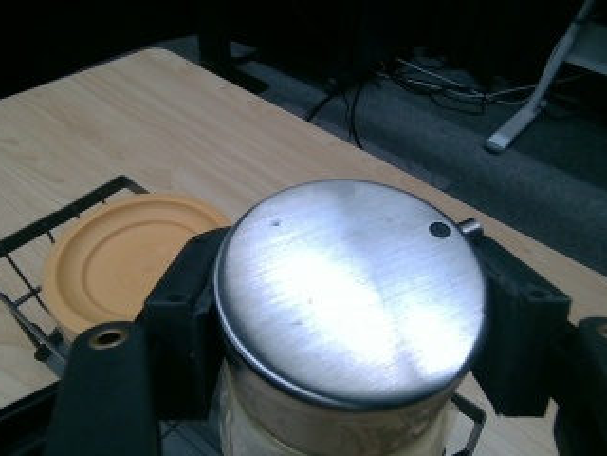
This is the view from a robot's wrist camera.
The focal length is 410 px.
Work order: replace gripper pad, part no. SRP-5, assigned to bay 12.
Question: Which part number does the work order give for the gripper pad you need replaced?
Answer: Part no. SRP-5

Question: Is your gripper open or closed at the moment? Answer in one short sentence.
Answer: My gripper is closed around an object, with its fingers held apart by it.

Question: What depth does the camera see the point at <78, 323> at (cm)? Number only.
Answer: 14.8

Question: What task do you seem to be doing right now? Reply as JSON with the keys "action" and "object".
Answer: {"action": "gripping", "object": "container with a metal lid"}

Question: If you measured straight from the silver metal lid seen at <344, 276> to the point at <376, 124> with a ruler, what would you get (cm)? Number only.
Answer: 164.3

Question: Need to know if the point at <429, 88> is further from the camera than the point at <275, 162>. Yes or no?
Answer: yes

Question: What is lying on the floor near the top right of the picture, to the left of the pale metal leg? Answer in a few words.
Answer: Some tangled cables

